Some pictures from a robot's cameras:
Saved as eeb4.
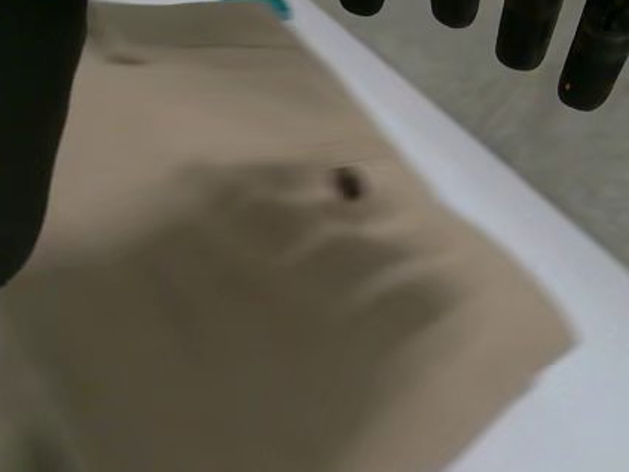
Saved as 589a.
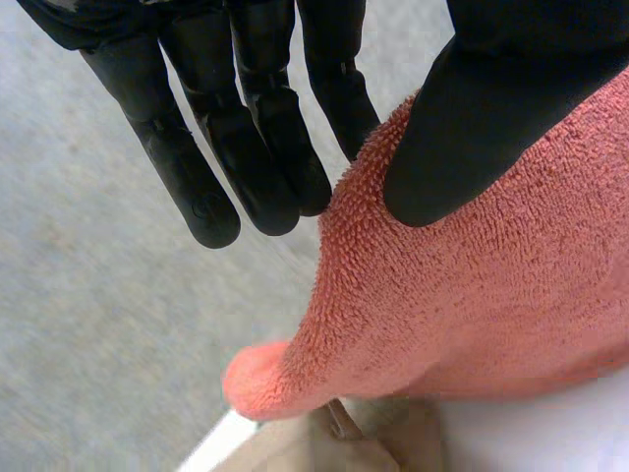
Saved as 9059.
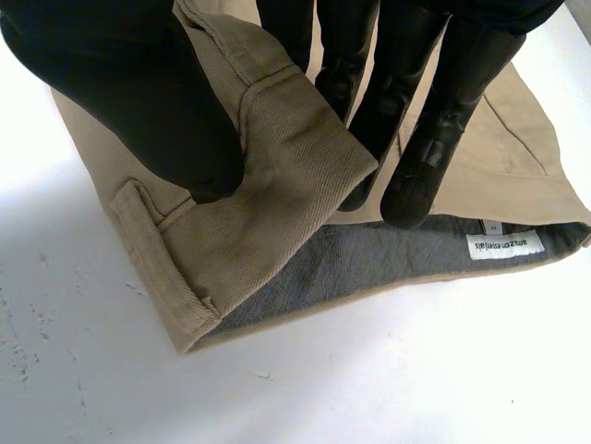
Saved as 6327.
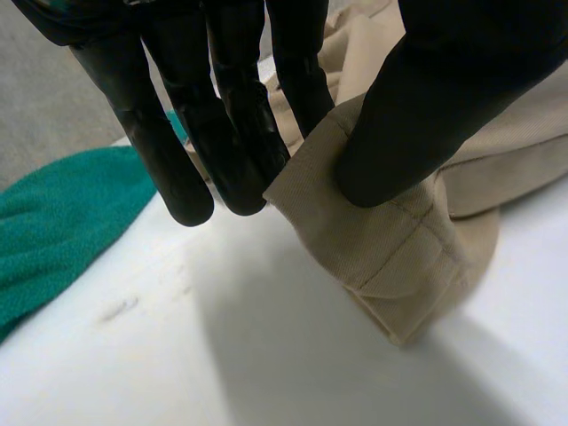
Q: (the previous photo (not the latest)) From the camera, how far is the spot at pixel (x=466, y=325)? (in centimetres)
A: 21.7 cm.
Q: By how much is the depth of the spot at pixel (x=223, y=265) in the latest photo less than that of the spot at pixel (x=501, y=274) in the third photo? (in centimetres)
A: 3.9 cm.
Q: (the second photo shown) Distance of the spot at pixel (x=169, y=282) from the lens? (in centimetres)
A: 65.2 cm.
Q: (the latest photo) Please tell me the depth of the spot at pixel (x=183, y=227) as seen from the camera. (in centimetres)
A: 26.4 cm.
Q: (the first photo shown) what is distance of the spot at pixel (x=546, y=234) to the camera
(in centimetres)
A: 56.4 cm.
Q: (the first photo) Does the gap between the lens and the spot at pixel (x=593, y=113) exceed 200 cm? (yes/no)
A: No.
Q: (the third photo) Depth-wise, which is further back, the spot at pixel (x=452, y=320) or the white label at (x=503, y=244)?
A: The white label at (x=503, y=244).
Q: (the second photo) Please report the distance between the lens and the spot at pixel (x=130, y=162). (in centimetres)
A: 63.9 cm.
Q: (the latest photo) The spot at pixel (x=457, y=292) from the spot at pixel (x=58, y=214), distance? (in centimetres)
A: 31.3 cm.
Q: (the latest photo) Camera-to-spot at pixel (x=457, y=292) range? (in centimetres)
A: 14.3 cm.
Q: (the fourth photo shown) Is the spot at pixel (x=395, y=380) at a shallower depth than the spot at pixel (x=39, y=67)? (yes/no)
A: Yes.
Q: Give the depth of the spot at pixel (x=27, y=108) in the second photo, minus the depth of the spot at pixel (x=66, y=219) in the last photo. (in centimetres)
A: 29.2 cm.
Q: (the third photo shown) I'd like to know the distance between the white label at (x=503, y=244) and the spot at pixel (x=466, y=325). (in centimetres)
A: 6.9 cm.
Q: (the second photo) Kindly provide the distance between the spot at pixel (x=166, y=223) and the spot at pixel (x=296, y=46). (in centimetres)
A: 42.1 cm.
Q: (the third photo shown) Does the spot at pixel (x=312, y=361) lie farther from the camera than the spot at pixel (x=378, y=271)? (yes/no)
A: No.
